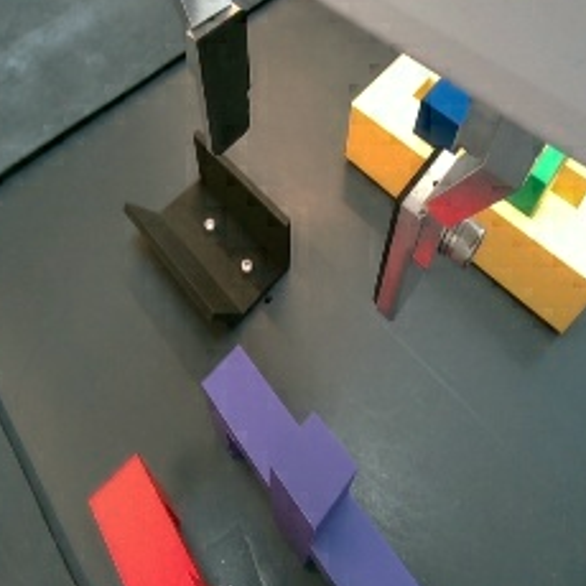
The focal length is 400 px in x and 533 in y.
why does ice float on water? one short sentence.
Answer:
ice is less dense than liquid water, so it floats.
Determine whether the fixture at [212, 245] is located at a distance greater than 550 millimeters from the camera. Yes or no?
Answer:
no
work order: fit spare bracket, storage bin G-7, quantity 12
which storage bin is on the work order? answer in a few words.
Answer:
bin G-7
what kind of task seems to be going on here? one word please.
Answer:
assembly
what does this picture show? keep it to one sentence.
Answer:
a robot gripper's metal fingers hang over a dark grey surface with a black angled bracket, a purple piece, a red block and a yellow block holding blue and green parts.
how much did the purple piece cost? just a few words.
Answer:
can't tell from the photo
